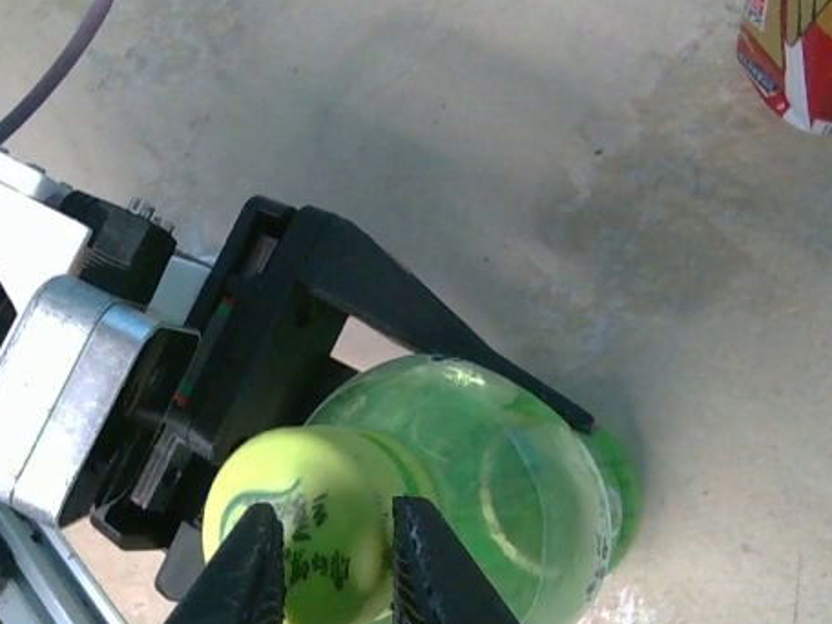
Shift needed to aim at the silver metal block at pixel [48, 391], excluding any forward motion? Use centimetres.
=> left by 5.1, then up by 0.1
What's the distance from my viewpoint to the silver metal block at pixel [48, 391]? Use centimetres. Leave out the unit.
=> 12.4
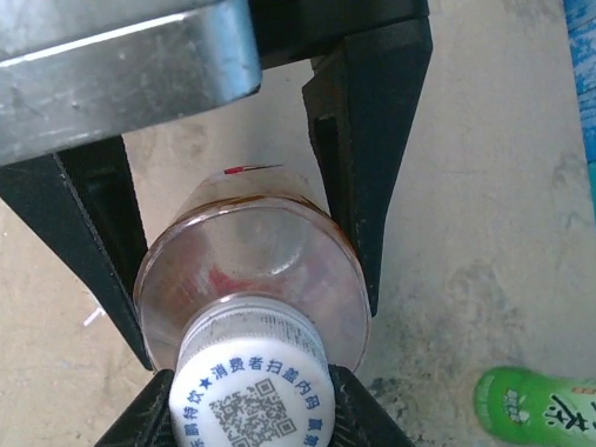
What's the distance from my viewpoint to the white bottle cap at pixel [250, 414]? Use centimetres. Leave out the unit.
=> 7.8
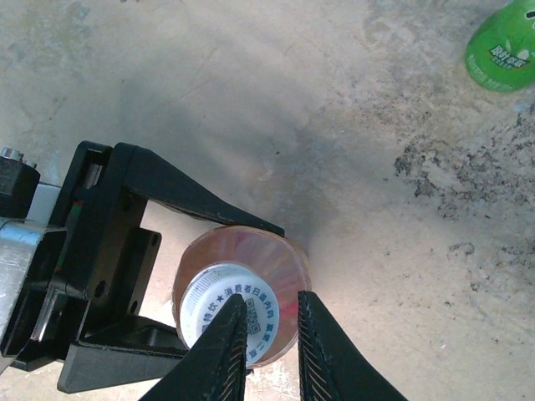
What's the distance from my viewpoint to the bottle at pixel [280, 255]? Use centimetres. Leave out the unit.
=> 14.5
